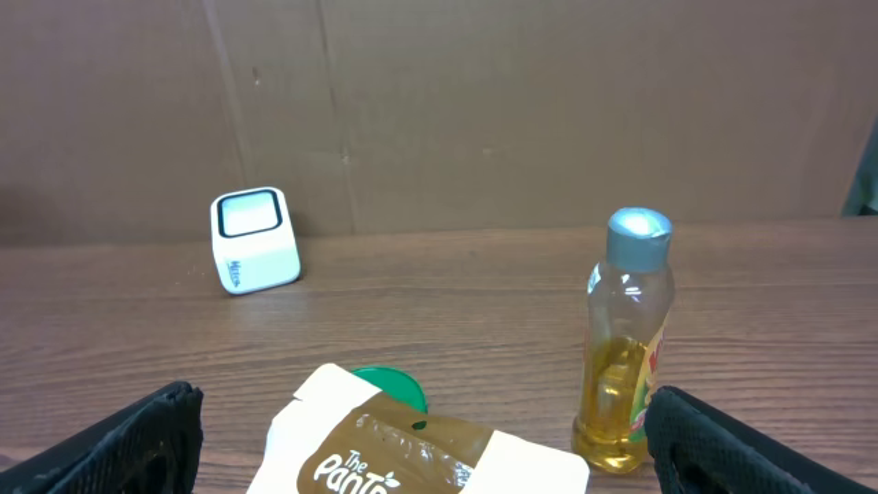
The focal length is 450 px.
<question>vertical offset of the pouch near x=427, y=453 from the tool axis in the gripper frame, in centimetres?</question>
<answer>The up/down move of the end effector in its own frame that lines it up with the pouch near x=427, y=453 is 9.0 cm down.</answer>
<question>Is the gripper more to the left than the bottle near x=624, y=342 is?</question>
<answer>Yes.</answer>
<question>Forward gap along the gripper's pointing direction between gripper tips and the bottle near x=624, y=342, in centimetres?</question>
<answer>I'd say 12.8 cm.</answer>
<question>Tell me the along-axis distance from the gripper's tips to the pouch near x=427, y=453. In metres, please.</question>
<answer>Looks like 0.065 m.</answer>
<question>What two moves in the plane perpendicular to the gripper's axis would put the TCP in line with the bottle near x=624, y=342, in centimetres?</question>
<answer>You'd move 10.3 cm to the right and 7.8 cm down.</answer>
